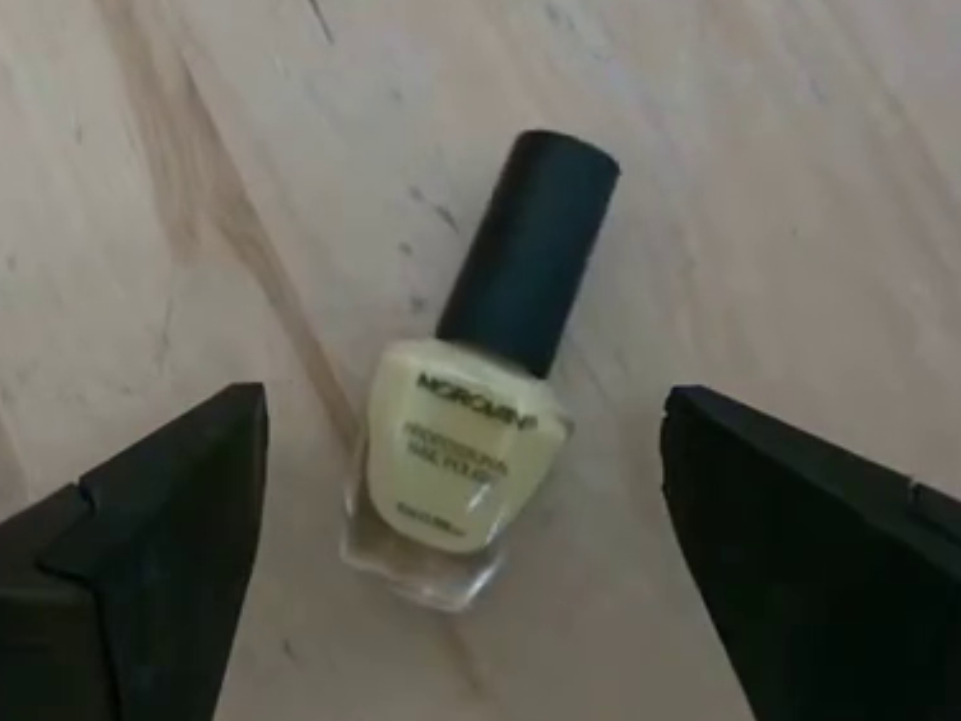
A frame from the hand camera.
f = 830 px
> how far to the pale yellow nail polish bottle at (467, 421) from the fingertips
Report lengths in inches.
0.2 inches
